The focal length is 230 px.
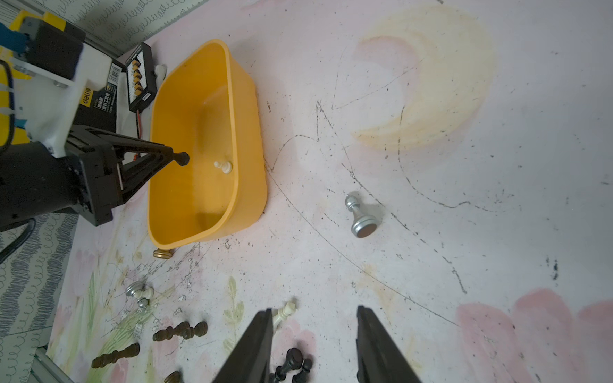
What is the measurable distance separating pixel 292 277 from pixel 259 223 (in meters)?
0.077

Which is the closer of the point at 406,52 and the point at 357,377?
the point at 357,377

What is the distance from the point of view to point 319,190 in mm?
264

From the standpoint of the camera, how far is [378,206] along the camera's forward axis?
0.228m

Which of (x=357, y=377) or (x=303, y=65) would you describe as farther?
(x=303, y=65)

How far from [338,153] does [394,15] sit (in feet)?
0.513

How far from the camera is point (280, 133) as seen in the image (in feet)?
1.010

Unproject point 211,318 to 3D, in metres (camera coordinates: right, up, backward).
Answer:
(-0.125, -0.155, -0.309)

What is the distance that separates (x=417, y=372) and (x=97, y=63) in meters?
0.358

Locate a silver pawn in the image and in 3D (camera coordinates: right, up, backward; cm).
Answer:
(360, 216), at (4.9, -2.2, -21.3)

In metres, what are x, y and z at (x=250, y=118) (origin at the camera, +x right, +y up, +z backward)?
(-0.070, 0.086, -0.295)

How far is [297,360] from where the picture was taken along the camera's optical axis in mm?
229

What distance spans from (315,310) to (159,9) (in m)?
0.686

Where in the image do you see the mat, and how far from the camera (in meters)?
(486,238), 0.181 meters

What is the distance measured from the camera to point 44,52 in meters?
0.174

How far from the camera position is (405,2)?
252 millimetres

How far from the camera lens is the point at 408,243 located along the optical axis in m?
0.209

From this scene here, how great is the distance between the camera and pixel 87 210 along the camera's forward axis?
8.31 inches

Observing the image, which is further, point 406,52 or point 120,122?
point 120,122
